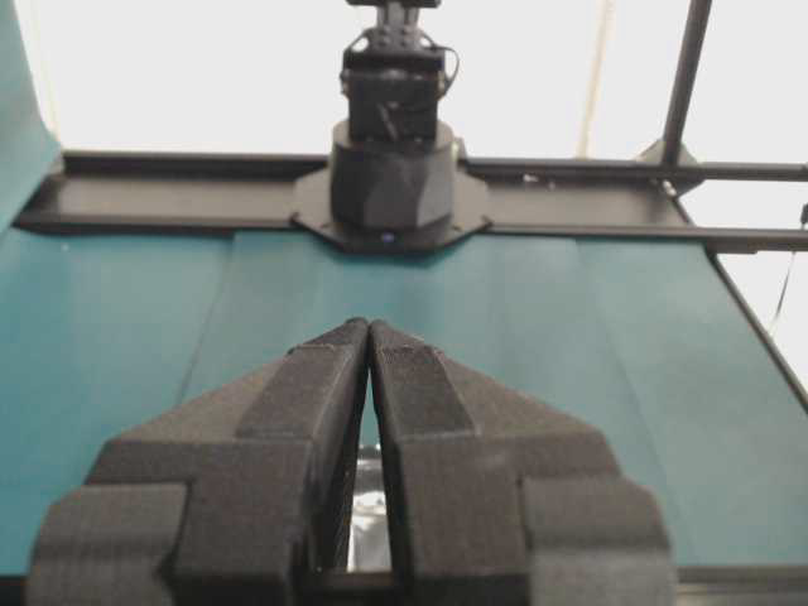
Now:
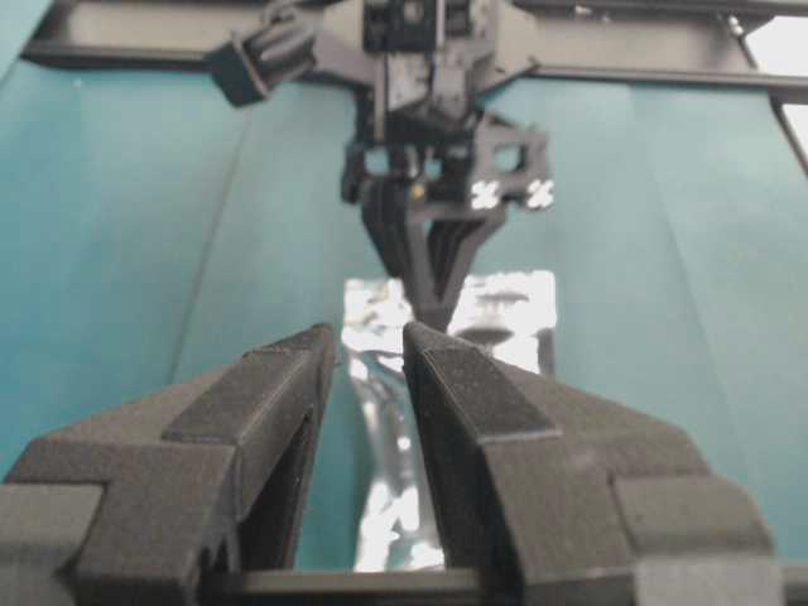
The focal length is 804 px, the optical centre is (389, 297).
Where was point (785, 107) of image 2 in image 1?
[720, 256]
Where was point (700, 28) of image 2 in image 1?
[637, 191]
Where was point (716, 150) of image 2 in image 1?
[657, 292]
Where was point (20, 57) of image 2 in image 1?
[11, 226]
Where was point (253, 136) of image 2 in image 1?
[227, 289]
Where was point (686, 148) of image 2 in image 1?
[629, 291]
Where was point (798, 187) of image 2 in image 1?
[735, 322]
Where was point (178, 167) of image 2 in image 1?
[156, 317]
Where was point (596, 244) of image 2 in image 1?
[550, 375]
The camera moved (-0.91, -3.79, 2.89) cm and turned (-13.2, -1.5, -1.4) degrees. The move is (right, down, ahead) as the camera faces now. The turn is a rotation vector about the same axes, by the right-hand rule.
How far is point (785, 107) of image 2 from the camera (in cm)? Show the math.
Same point in image 1: (720, 256)
Lens distortion: small
Corrected for the turn = (720, 256) rotated by (13.2, 1.5, 1.4) degrees = (762, 72)
Disparity in y = 72 - 107 = -35 px
Pixels from centre = 72 - 297 = -225 px
Depth = (focal length · move down - pixels from centre · move ahead) / disparity = (804 · (-3.79) - (-225) · 2.89) / (-35) = (-3047.16 - (-650.25)) / (-35) = -2396.91 / (-35) = 68.5 cm
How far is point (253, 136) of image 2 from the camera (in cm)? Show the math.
Same point in image 1: (227, 289)
Lens distortion: small
Corrected for the turn = (227, 289) rotated by (13.2, 1.5, 1.4) degrees = (247, 97)
Disparity in y = 97 - 136 = -39 px
Pixels from centre = 97 - 297 = -200 px
Depth = (focal length · move down - pixels from centre · move ahead) / disparity = (804 · (-3.79) - (-200) · 2.89) / (-39) = (-3047.16 - (-578)) / (-39) = -2469.16 / (-39) = 63.3 cm
